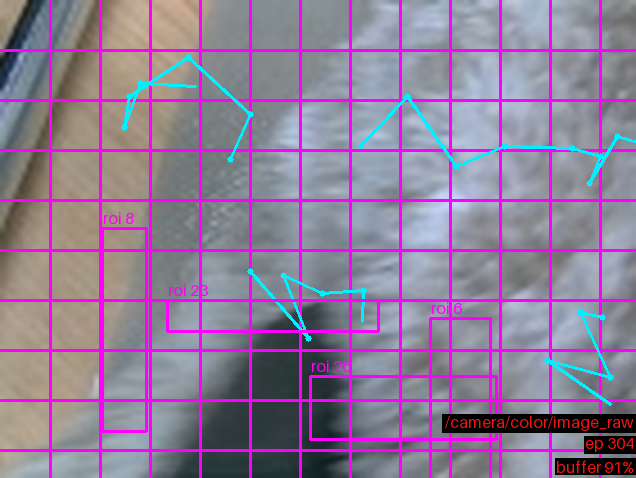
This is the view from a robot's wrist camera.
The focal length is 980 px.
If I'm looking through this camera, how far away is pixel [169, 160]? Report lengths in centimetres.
16.6

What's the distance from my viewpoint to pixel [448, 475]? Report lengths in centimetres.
7.6

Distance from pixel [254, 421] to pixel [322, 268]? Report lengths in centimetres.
2.2

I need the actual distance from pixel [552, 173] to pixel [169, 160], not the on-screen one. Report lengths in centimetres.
9.0

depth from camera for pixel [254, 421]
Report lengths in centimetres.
8.0

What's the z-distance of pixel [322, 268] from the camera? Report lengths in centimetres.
9.8

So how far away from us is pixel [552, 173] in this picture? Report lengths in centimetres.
8.9

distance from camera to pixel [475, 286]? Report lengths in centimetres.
8.4

